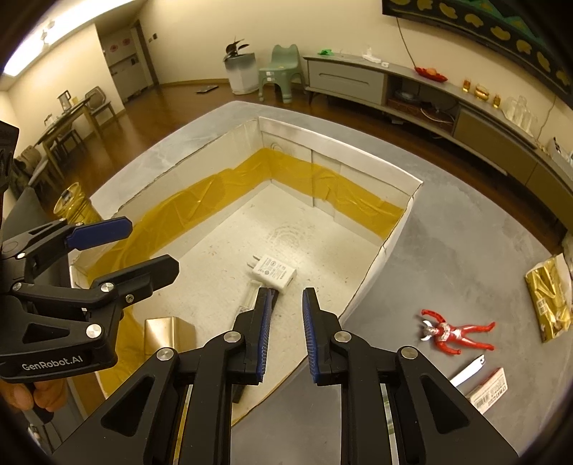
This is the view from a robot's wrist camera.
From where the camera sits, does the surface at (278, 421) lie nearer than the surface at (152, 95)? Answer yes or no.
yes
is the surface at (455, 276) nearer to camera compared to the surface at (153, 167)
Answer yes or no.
yes
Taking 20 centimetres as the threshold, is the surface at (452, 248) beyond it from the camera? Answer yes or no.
yes
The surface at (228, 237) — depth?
31 centimetres
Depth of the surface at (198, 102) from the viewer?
209 centimetres
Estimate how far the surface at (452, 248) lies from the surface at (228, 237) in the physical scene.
33 centimetres
